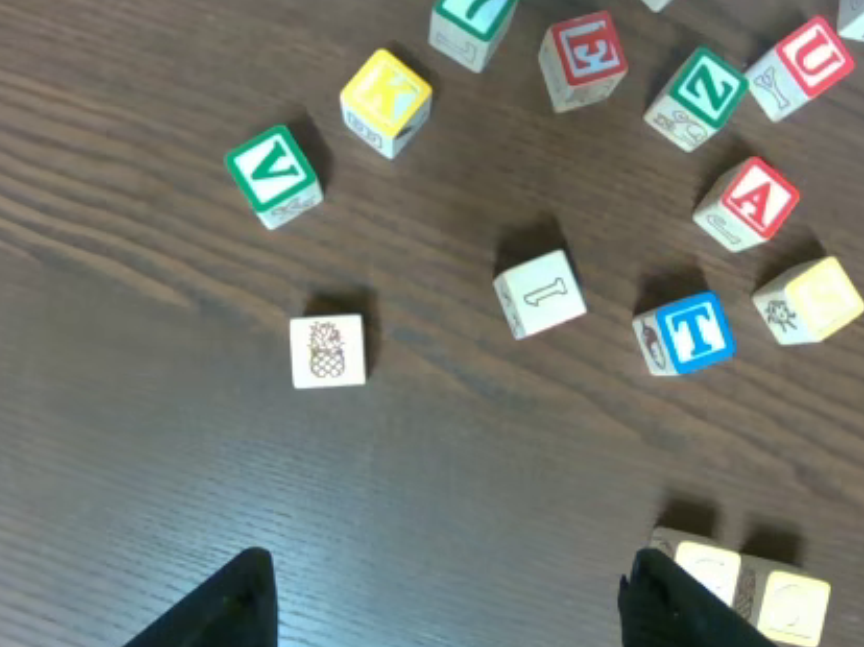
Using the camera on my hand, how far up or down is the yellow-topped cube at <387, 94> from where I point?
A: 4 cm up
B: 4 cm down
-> A
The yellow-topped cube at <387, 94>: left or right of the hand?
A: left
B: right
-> A
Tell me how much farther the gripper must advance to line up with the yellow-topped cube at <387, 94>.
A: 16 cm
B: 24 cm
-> B
